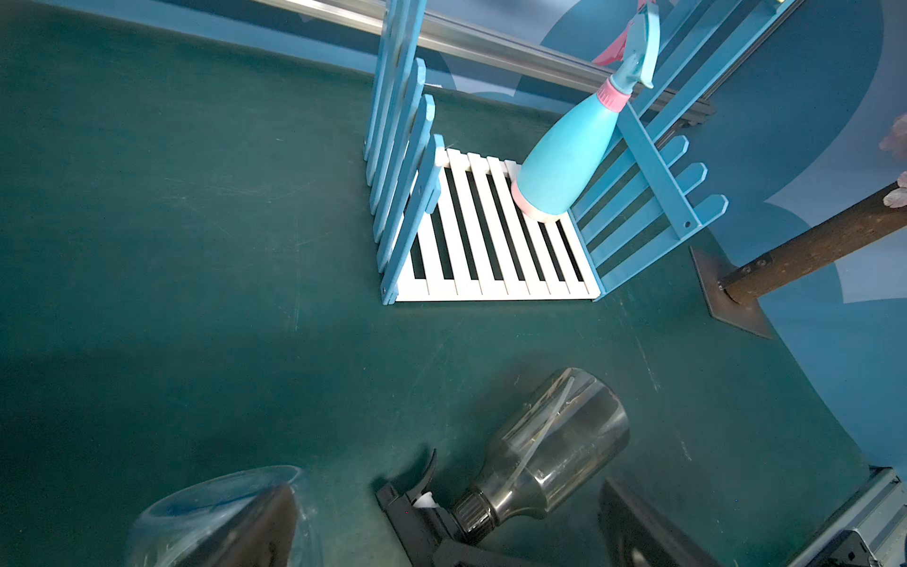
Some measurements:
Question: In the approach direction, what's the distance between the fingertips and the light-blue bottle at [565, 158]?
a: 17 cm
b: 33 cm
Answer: b

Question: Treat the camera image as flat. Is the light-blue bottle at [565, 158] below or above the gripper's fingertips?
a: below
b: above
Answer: b

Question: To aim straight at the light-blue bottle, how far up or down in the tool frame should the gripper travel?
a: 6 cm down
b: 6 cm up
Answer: b

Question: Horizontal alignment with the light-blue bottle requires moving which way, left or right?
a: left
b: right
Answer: b

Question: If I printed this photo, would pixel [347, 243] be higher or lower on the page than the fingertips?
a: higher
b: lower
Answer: a

